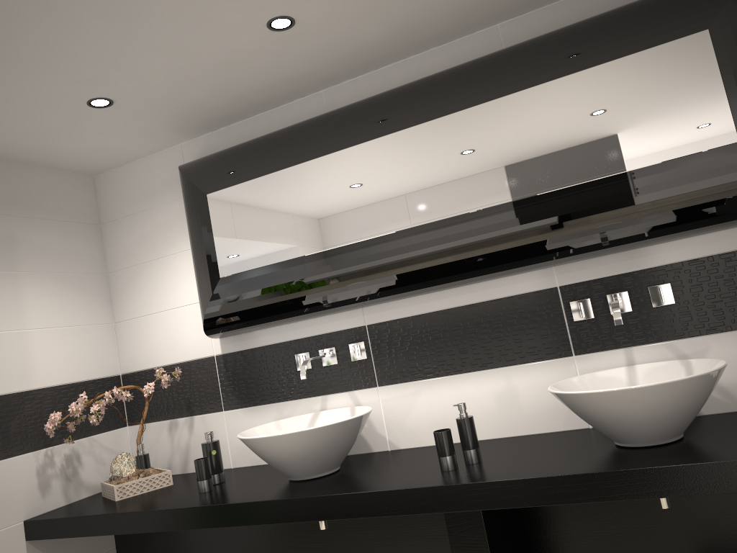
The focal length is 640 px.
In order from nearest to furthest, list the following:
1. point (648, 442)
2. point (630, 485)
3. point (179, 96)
1. point (630, 485)
2. point (648, 442)
3. point (179, 96)

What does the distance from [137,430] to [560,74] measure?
272 cm

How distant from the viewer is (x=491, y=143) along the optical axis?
94.6 inches

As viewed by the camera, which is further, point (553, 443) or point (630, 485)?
point (553, 443)

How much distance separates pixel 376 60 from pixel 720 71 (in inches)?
53.4

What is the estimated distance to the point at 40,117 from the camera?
2.74 meters

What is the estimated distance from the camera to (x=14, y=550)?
273cm

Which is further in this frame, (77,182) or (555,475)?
(77,182)

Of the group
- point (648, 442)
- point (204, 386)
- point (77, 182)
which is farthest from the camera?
point (77, 182)

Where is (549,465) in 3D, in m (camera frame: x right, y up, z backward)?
(0.57, -0.66, -2.01)

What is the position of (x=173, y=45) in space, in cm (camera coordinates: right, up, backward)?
(-72, 77, -235)

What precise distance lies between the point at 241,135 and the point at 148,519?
1792 mm

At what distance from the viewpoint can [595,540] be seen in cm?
227

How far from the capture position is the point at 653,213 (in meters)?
2.20

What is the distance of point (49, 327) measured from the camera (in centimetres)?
313

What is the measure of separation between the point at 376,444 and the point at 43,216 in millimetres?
2024

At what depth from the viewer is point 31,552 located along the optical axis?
2.80 meters

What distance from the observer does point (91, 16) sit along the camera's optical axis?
6.81 ft

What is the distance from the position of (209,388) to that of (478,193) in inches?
67.6

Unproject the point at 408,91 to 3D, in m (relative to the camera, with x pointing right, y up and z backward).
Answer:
(0.16, 0.67, -2.60)

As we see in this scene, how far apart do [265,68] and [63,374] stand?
5.91ft

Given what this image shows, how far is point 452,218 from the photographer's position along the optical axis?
246 cm

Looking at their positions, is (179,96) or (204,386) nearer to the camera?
(179,96)
